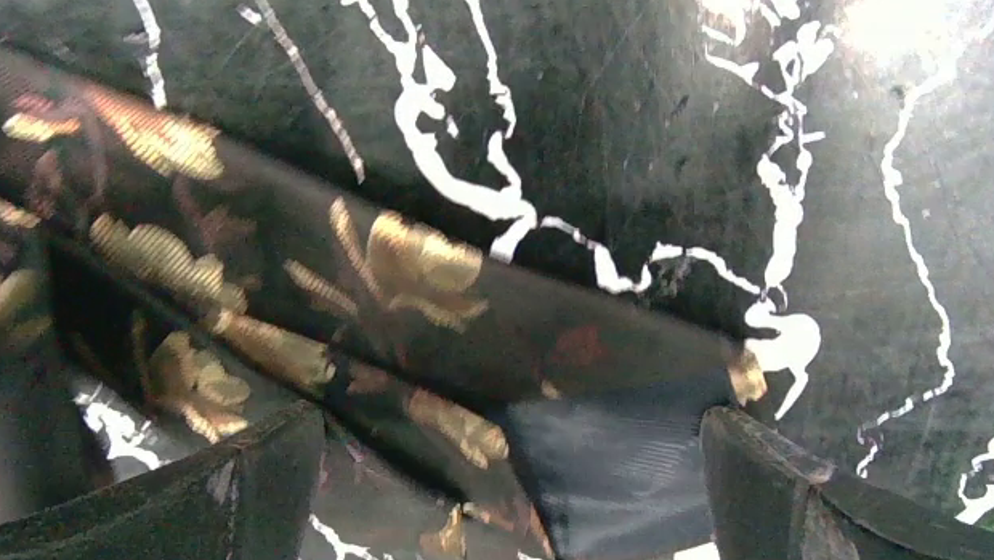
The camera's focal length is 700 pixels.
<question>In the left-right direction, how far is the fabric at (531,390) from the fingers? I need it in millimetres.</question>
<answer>right 5 mm</answer>
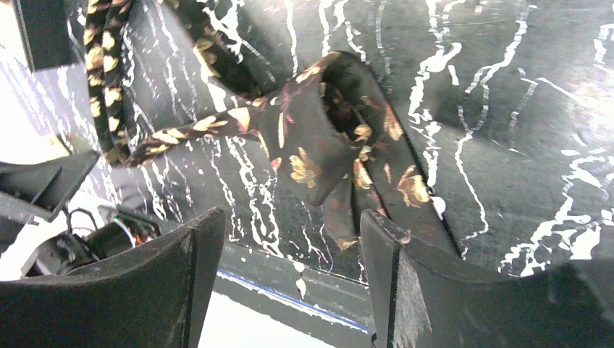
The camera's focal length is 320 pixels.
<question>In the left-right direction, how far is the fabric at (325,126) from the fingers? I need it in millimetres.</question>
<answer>right 18 mm</answer>
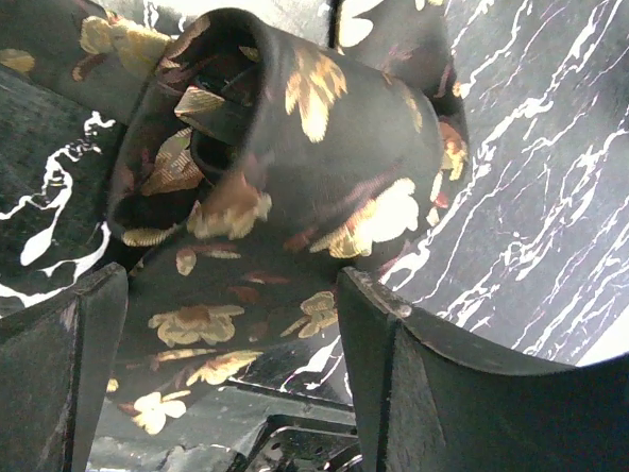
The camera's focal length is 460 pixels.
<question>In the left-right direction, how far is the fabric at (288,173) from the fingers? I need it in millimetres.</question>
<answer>right 16 mm</answer>
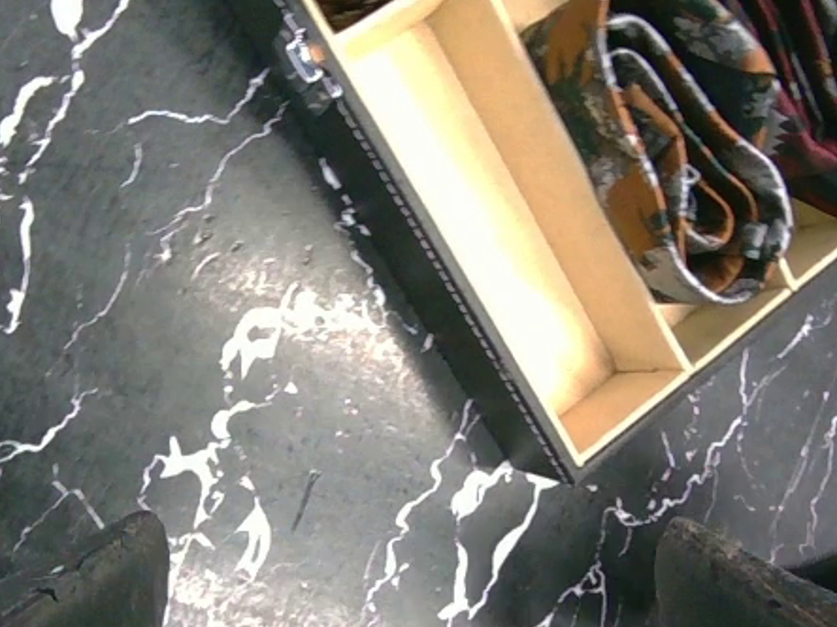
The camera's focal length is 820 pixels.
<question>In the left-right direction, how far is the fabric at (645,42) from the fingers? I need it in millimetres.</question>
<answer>right 73 mm</answer>
